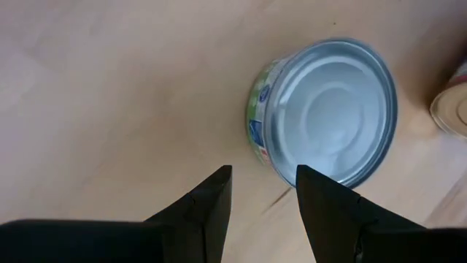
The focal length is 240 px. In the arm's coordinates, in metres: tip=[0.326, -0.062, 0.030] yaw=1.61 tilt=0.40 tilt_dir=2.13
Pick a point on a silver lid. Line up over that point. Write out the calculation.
Silver lid: at (330, 121)
Spot straight below the gripper: (231, 156)
Offset right in the image ≈ 0.040 m
Offset up in the image ≈ 0.022 m
Image right, in the arm's axes = (cos(yaw), sin(yaw)) = (cos(1.61), sin(1.61)) = (-0.039, 0.999)
Image up, in the arm's axes = (-sin(yaw), cos(yaw)) = (-0.999, -0.039)
Move = offset right · image right + offset up · image up = 0.040 · (-0.039, 0.999) + 0.022 · (-0.999, -0.039) = (-0.024, 0.039) m
New position = tip + move = (0.326, -0.062) + (-0.024, 0.039) = (0.302, -0.023) m
Distance to move = √((-0.024)² + 0.039²) = 0.046 m
Lined up before the move (within 0.02 m)? 0.046 ≥ 0.02, so no
